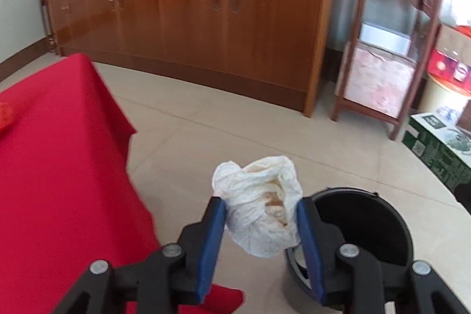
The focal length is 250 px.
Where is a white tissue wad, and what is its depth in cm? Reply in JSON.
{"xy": [261, 193], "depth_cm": 12.2}
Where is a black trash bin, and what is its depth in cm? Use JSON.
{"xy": [368, 223], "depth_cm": 46.5}
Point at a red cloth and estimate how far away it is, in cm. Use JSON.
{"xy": [58, 224], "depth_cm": 13.6}
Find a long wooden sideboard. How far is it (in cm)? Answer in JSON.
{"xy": [231, 9], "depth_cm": 90.1}
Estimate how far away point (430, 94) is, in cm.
91.7
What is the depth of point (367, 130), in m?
1.02
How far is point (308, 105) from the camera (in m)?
1.02
